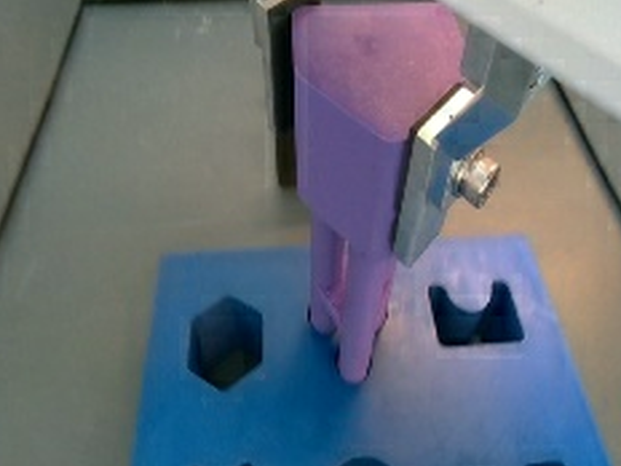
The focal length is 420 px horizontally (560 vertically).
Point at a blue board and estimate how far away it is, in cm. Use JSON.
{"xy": [472, 432], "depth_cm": 20.8}
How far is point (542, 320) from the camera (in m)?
0.239
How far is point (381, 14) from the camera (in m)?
0.157
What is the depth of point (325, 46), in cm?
14.6
